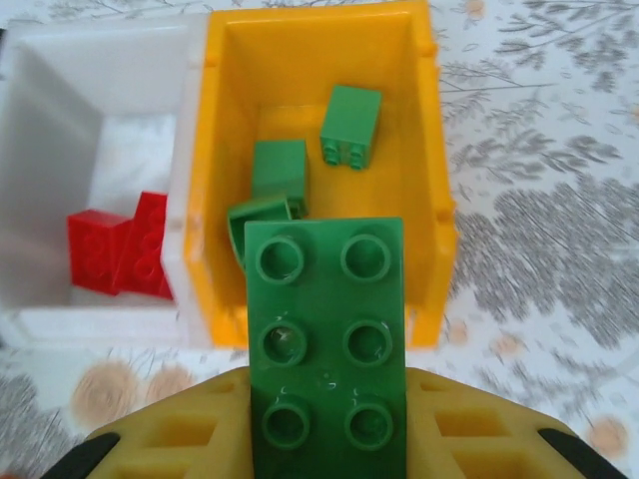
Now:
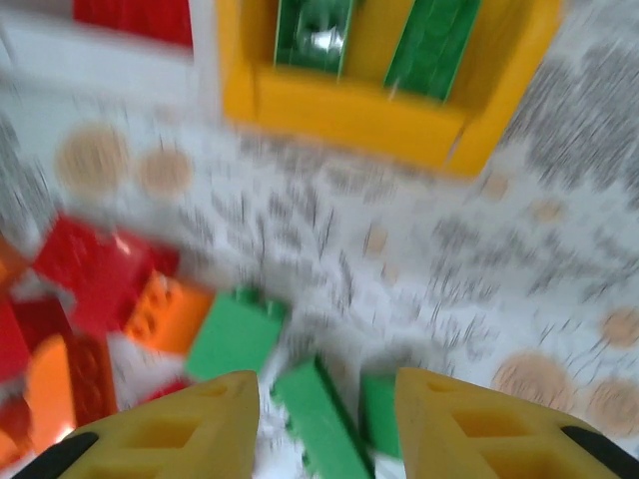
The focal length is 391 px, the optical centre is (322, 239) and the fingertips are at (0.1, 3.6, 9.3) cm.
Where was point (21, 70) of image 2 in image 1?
[34, 340]
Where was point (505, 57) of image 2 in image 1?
[427, 266]
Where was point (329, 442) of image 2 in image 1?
out of view
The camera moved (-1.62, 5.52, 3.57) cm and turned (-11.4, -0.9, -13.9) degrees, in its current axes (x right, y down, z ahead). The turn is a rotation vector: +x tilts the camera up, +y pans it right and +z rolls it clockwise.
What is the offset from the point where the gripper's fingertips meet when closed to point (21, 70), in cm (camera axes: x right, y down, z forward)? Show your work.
In image 1: (34, 340)
Lens distortion: small
With the camera's turn undone = (34, 340) rotated by (11.4, 0.9, 13.9) degrees = (41, 191)
Parallax in y = 191 − 70 = 121 px
Pixels from centre = 191 − 239 = -48 px
Depth = (focal length × move down − pixels from centre × move ahead) ÷ parallax = (391 × 5.52 − (-48) × 3.57) ÷ 121 = (2158.32 − (-171.36)) ÷ 121 = 2329.68 ÷ 121 = 19.3 cm
Right of the camera ≈ -15.1 cm
Down from the camera ≈ -8.5 cm
Offset = (right, down, depth) − fingertips = (-15.1, -8.5, 19.3) − (0.1, 3.6, 9.3) = (-15.2, -12.1, 10.0) cm
Would the fingertips close on that exact spot? no
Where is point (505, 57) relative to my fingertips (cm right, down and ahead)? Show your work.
In image 1: (427, 266)
Lens distortion: small
With the camera's turn undone = (427, 266) rotated by (11.4, 0.9, 13.9) degrees = (433, 214)
Parallax in y = 214 − 57 = 157 px
Pixels from centre = 214 − 239 = -25 px
Depth = (focal length × move down − pixels from centre × move ahead) ÷ parallax = (391 × 5.52 − (-25) × 3.57) ÷ 157 = (2158.32 − (-89.25)) ÷ 157 = 2247.57 ÷ 157 = 14.3 cm
Right of the camera = (x − centre x) × depth ÷ focal length = (505 − 322) × 14.3 ÷ 391 = 6.7 cm
Down from the camera = (y − centre y) × depth ÷ focal length = (57 − 239) × 14.3 ÷ 391 = -6.7 cm
Offset = (right, down, depth) − fingertips = (6.7, -6.7, 14.3) − (0.1, 3.6, 9.3) = (6.6, -10.3, 5.0) cm
Would the fingertips close on that exact spot? no
